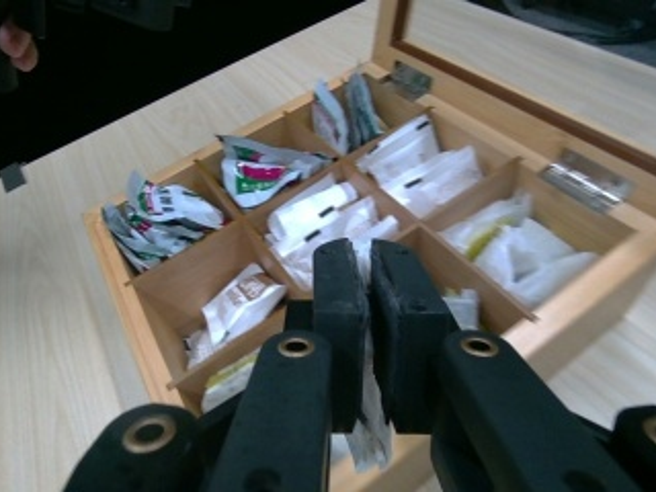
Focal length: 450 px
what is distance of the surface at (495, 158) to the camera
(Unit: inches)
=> Around 10in.
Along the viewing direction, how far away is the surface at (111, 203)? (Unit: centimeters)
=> Around 28cm.
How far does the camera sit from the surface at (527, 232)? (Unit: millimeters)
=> Around 236mm.
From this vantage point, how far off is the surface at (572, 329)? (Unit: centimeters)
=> Around 19cm.
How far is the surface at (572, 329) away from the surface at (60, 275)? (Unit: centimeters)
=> Around 36cm.
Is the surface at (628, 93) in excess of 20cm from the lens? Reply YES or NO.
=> YES.
